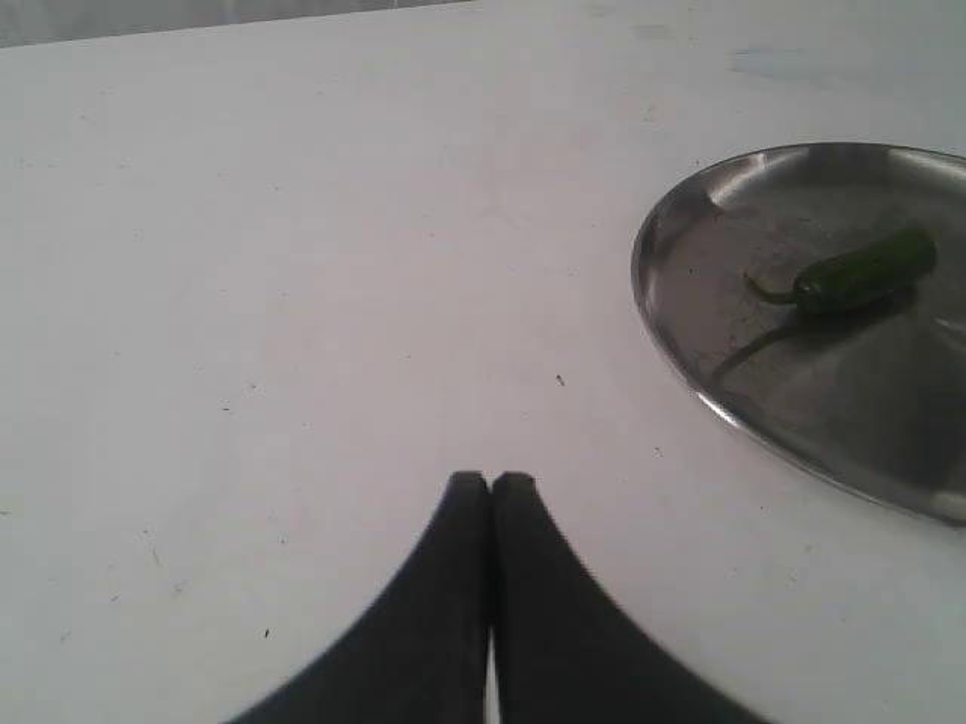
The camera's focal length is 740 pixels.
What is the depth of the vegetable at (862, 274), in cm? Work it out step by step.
Physical span ~ 7.8 cm
Endpoints: (768, 302), (936, 253)
Span in the image = sqrt((936 - 768)**2 + (302 - 253)**2) = 175 px
Depth = focal length * physical span / span in the image = 740 * 7.8 / 175 = 33.0 cm
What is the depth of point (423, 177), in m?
0.448
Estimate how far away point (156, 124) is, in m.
0.516
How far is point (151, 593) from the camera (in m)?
0.244
